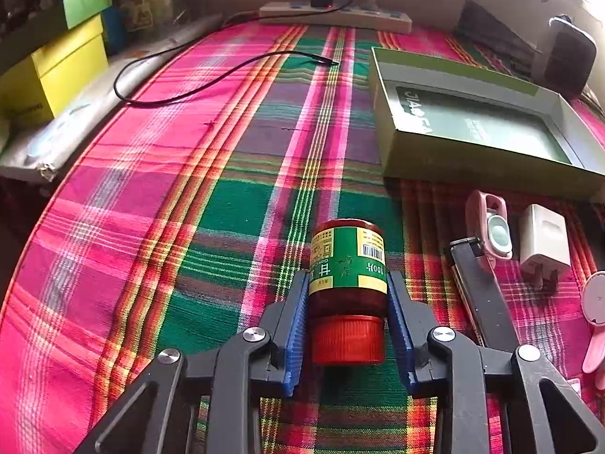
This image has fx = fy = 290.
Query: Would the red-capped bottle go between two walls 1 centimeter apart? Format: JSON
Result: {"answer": false}
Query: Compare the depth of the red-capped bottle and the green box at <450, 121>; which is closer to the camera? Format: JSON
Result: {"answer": "red-capped bottle"}
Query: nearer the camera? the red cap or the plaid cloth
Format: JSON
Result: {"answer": "red cap"}
